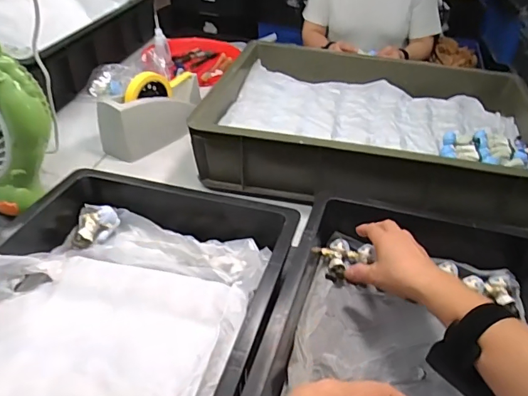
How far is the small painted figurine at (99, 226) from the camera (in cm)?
54.7
